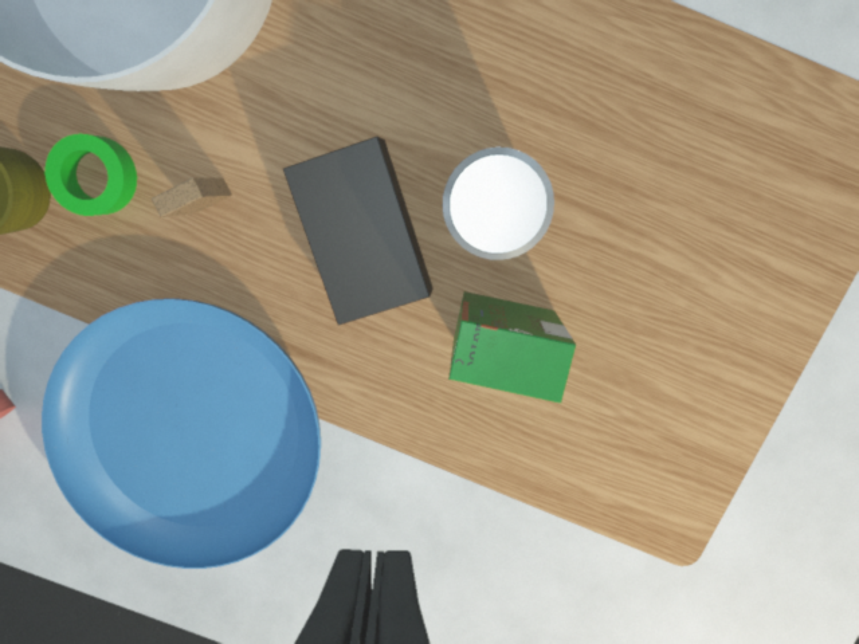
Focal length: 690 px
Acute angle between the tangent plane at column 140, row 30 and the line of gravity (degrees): 90
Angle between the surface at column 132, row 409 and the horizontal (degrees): 0
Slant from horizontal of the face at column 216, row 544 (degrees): 38
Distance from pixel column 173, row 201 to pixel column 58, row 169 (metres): 0.100
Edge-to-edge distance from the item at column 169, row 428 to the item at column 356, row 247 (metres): 0.044
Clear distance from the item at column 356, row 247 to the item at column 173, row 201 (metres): 0.048
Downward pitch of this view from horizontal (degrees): 78
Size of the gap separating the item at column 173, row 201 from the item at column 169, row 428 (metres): 0.055
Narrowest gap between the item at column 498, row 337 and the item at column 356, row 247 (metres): 0.021
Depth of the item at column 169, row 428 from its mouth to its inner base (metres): 0.023
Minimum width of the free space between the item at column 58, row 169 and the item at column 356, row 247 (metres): 0.110
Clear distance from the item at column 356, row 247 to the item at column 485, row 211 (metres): 0.028
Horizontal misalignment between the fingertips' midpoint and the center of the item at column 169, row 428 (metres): 0.198
